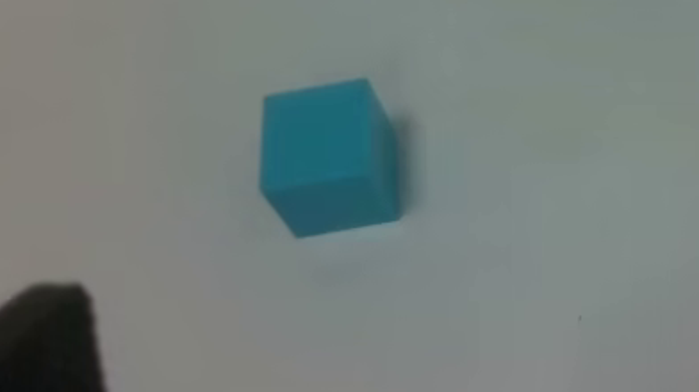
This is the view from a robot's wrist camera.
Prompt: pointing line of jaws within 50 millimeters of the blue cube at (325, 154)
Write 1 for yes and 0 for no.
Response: 0

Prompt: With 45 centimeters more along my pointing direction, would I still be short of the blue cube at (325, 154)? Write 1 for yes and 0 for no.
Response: 0

